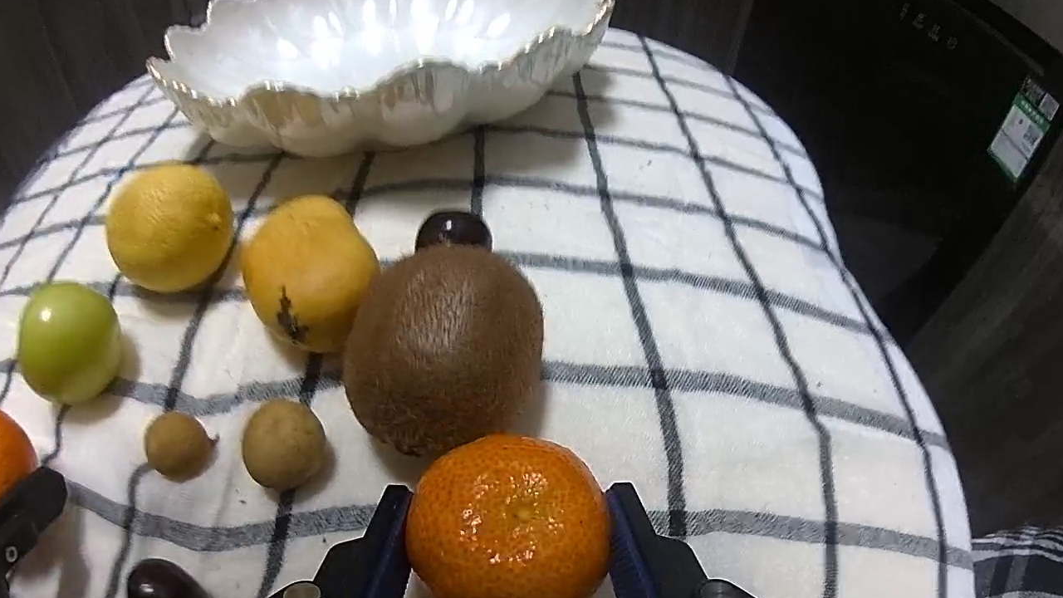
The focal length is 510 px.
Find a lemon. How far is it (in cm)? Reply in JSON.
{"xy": [169, 219], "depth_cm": 15.8}
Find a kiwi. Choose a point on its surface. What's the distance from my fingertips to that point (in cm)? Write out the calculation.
Where the fingertips would meet: pixel (512, 504), depth ≈ 12.9 cm
Kiwi: pixel (442, 355), depth ≈ 12.7 cm
Ahead = object depth - fingertip depth = 12.7 - 12.9 = -0.2 cm
Right of the fingertips ≈ -1.7 cm
Down from the fingertips ≈ -3.8 cm
Total distance = √(ahead² + right² + down²) = √((-0.2)² + (-1.7)² + (-3.8)²) = 4.2 cm
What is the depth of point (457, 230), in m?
0.19
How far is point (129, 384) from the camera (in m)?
0.16
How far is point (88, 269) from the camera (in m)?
0.20
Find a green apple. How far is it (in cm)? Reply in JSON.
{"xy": [68, 350], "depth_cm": 13.3}
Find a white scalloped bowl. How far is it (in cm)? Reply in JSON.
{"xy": [428, 43], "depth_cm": 32.7}
